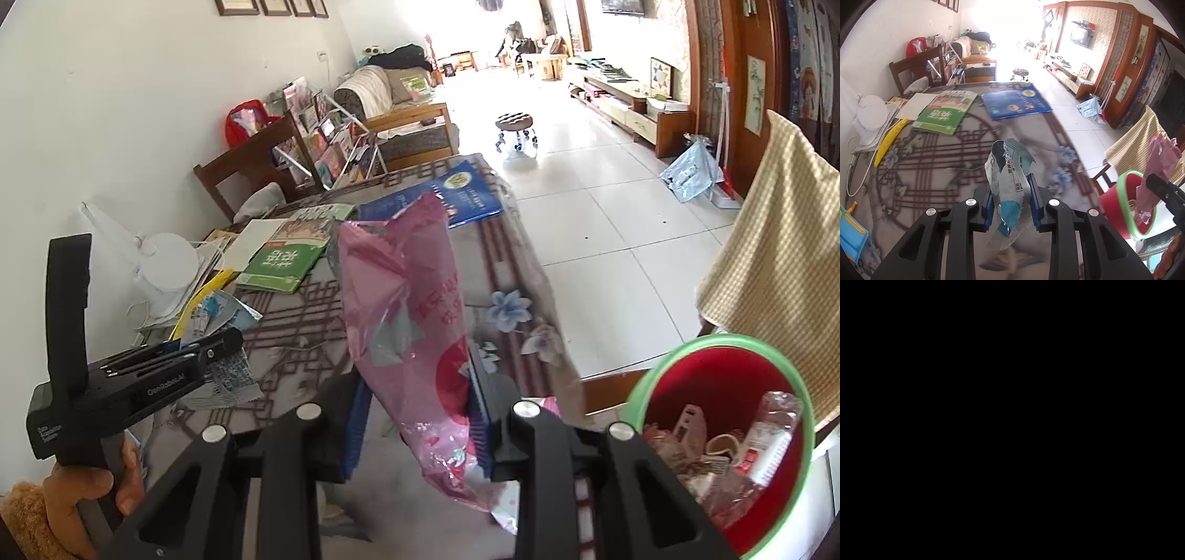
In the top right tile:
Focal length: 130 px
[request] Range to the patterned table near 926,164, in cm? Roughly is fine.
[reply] Approximately 31 cm
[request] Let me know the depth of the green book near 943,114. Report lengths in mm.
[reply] Approximately 420 mm
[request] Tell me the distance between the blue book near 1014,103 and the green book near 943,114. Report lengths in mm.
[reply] Approximately 275 mm
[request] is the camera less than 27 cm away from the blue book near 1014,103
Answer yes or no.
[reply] No
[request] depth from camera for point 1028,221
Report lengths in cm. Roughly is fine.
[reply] Approximately 10 cm
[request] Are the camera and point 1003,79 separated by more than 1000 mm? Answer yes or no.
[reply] Yes
